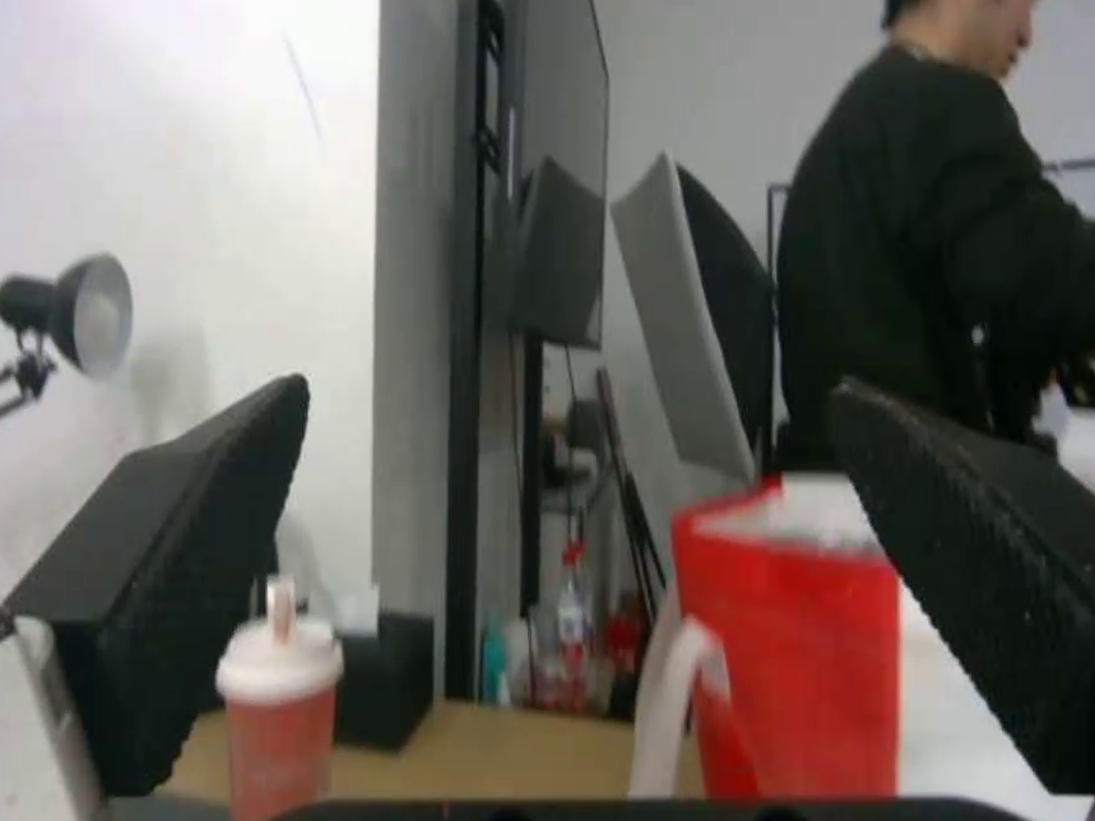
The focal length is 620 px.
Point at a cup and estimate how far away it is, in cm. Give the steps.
Pixel: (281, 666)
Endpoints: (228, 712), (334, 701)
Span in the image = √((334 − 228)² + (712 − 701)²) = 107 px
Real span ≈ 7.2 cm
Depth = focal length × real span / span in the image = 620 × 7.2 / 107 = 41.7 cm
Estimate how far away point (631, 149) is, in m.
3.160
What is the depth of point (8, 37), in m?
1.010
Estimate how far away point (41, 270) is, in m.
1.007
